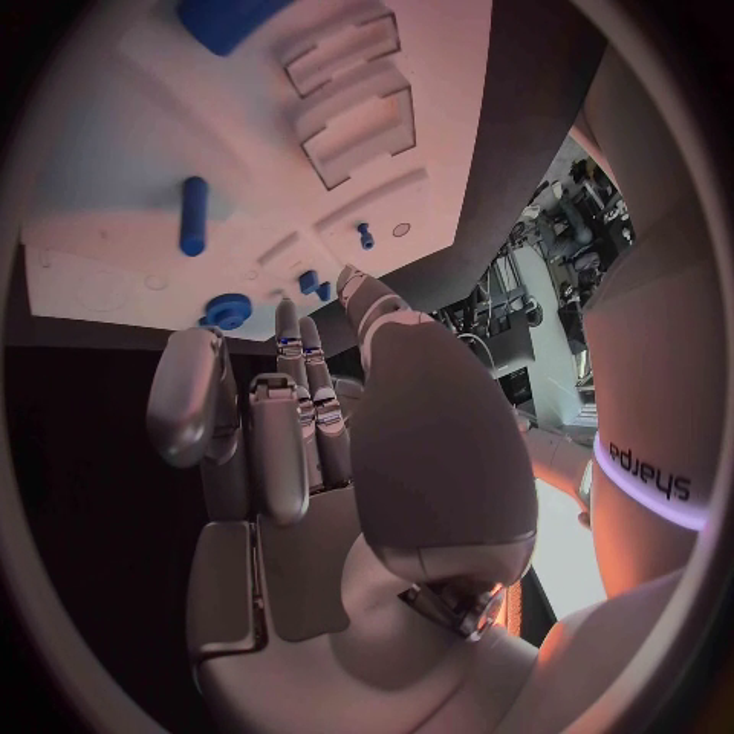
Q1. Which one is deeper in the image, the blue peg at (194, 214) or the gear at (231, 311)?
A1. The gear, I'd say.

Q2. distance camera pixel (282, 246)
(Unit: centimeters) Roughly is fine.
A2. The camera is 18 cm from pixel (282, 246).

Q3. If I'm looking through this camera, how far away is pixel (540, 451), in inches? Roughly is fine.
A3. The camera is 14 in from pixel (540, 451).

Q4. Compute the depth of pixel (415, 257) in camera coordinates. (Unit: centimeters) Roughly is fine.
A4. Around 29 cm.

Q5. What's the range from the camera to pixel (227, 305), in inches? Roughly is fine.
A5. Its depth is about 8 in.

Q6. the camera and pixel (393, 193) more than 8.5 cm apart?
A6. Yes.

